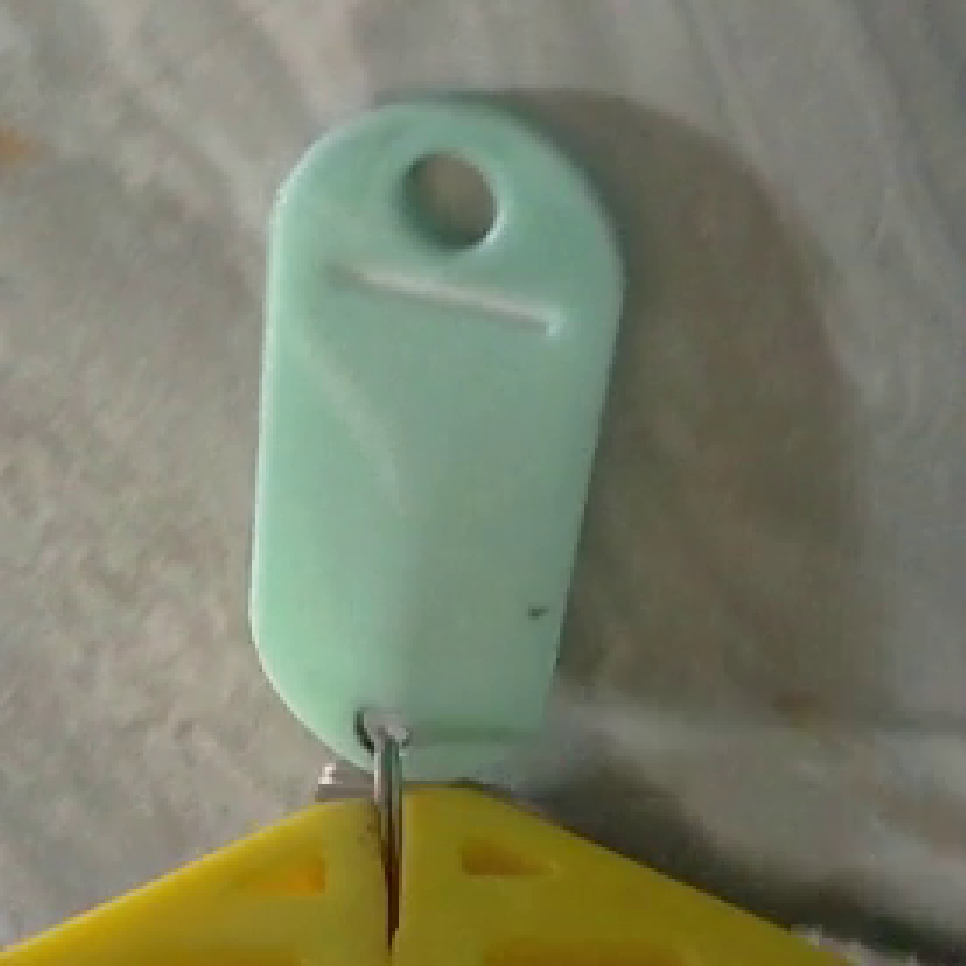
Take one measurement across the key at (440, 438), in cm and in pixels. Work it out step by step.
True size ≈ 2.3 cm
Edge pixels: (261, 429), (597, 447)
Apparent size = sqrt((597 - 261)^2 + (447 - 429)^2) = 336 px
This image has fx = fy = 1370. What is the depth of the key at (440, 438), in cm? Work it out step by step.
Distance = focal length * true size / apparent size = 1370 * 2.3 / 336 = 9.4 cm
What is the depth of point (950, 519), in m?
0.082
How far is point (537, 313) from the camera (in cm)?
8.2
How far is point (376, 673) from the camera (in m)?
0.098
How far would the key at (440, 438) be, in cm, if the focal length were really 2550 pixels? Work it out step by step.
Distance = focal length * true size / apparent size = 2550 * 2.3 / 336 = 17.5 cm
